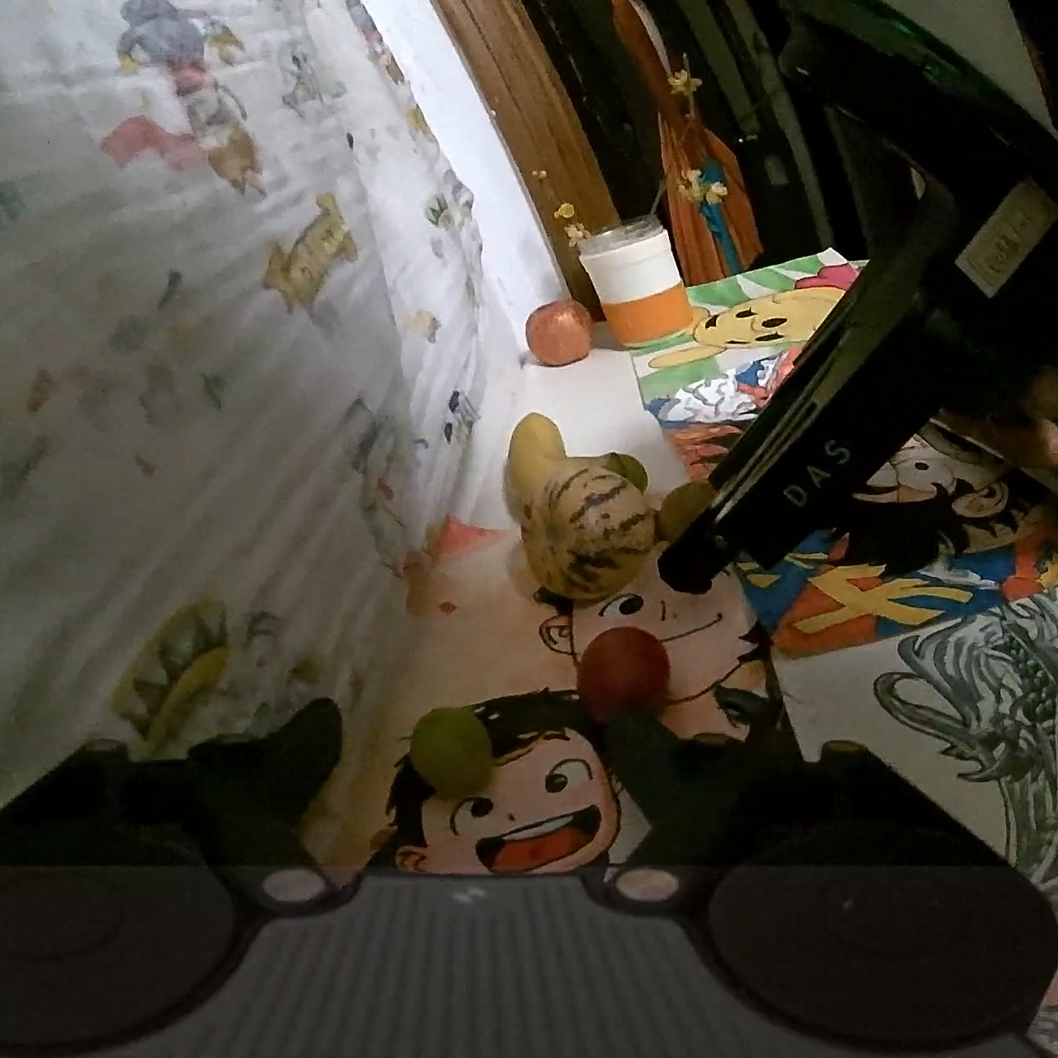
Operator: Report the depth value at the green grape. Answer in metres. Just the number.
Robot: 0.175
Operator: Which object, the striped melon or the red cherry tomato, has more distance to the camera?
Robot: striped melon
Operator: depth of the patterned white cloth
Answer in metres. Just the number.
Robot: 0.096
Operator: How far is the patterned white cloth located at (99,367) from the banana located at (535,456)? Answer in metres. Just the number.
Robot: 0.242
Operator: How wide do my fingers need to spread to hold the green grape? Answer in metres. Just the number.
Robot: 0.025
